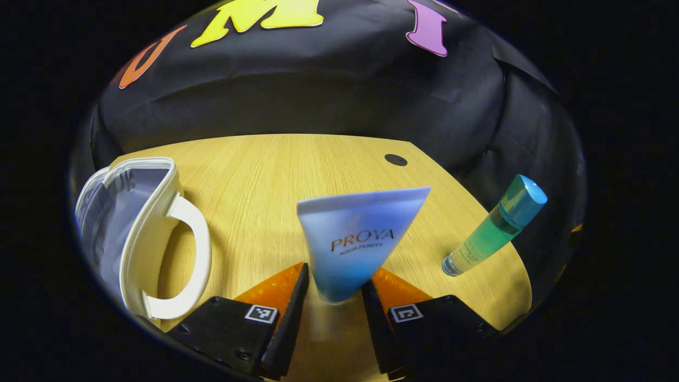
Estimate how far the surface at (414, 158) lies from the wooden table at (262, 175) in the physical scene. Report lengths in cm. roughly 34.8 centimeters
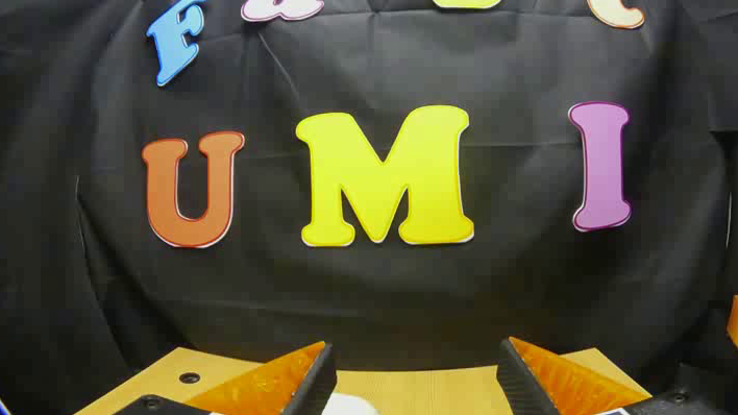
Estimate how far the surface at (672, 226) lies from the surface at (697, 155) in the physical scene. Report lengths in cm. roughly 21.2 centimeters
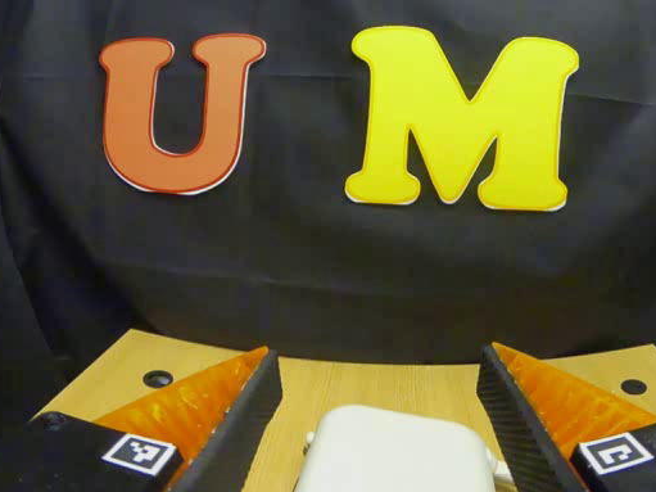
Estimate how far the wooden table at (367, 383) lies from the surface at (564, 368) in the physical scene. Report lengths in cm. roughly 35.1 centimeters
